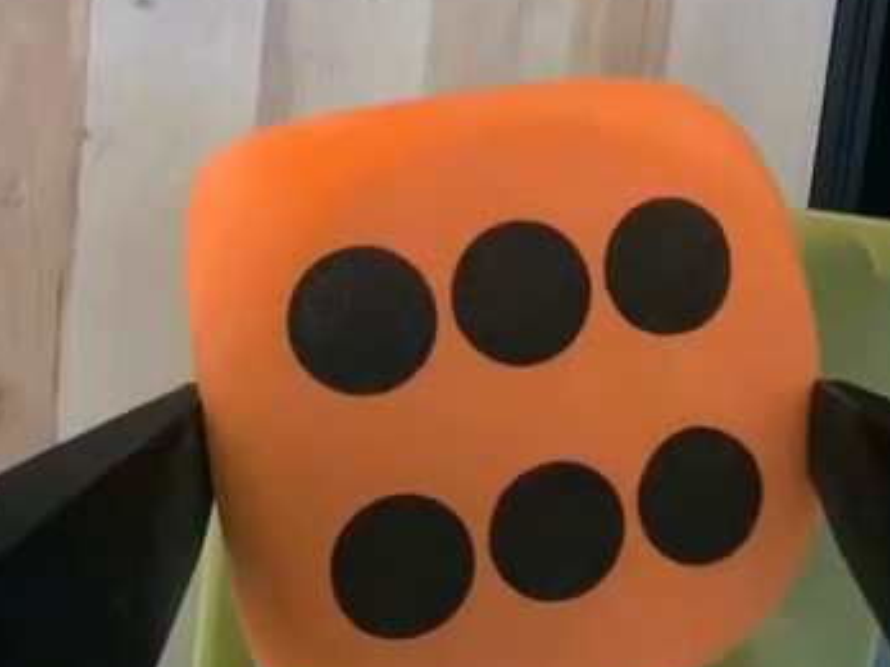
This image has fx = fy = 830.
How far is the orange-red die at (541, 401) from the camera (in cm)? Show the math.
Real size ≈ 7.3 cm
Edge pixels: (213, 444), (813, 367)
Apparent size = √((813 - 213)² + (444 - 367)²) = 605 px
Distance from the camera = focal length · real size / apparent size = 830 · 7.3 / 605 = 10.0 cm
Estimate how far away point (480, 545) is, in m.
0.096
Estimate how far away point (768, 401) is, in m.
0.102
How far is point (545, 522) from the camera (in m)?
0.097
